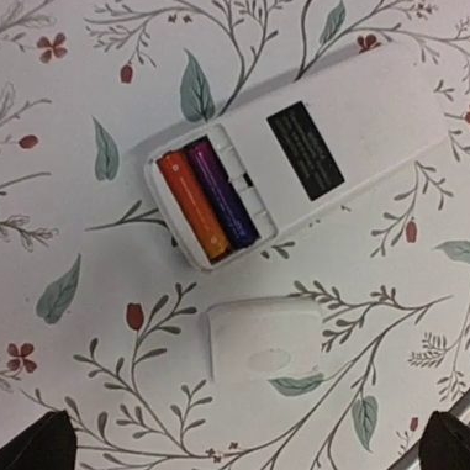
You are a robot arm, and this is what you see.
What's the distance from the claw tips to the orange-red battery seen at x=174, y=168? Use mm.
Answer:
101 millimeters in a straight line.
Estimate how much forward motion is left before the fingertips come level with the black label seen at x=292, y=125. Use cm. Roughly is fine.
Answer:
Roughly 10 centimeters ahead of the tips.
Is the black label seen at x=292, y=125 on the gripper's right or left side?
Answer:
I'd say right.
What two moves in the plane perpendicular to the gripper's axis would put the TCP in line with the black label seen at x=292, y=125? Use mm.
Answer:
Move 17 millimeters to the right and 55 millimeters up.
